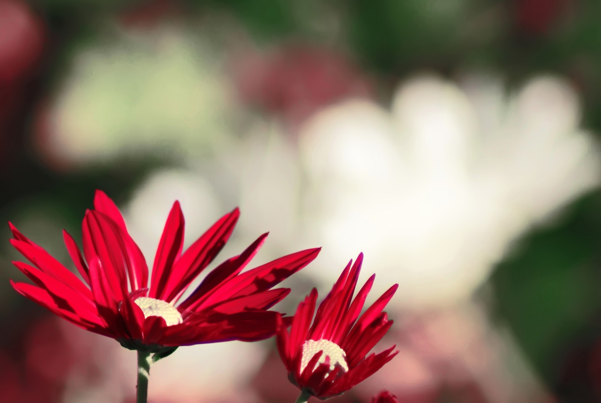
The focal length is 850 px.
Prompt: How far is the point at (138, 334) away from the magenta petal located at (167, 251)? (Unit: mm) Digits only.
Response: 29

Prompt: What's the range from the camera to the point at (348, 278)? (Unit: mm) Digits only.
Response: 176

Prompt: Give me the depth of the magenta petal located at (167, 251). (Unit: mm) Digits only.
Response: 200

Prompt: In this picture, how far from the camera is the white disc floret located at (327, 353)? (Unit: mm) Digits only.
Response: 177

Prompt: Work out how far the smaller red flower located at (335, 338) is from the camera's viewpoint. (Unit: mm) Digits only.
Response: 178

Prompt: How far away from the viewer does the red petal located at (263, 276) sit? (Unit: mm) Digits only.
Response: 185

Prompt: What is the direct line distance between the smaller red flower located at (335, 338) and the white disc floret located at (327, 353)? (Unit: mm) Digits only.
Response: 4

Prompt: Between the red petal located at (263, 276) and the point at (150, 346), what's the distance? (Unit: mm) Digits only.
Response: 28

